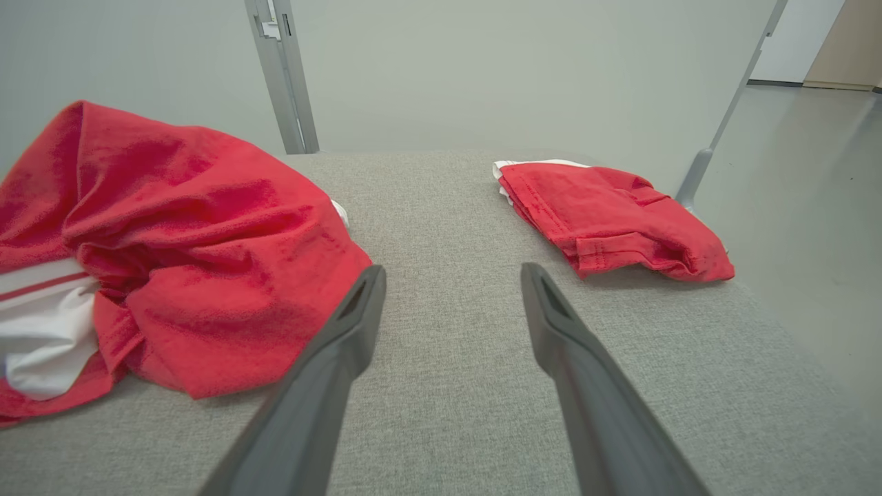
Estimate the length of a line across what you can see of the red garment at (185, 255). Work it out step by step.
Actual size ≈ 13.9 cm
Endpoints: (185, 127), (185, 390)
Size in pixels = 390 − 127 = 263 px
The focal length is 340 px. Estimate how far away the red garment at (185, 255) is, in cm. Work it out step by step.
Depth = focal length × actual size ÷ size in pixels = 340 × 13.9 ÷ 263 = 18.0 cm
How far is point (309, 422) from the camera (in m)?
0.06
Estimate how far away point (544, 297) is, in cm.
9.4
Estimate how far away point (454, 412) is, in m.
0.18
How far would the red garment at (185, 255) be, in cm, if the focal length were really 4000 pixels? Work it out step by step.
Depth = focal length × actual size ÷ size in pixels = 4000 × 13.9 ÷ 263 = 211.4 cm
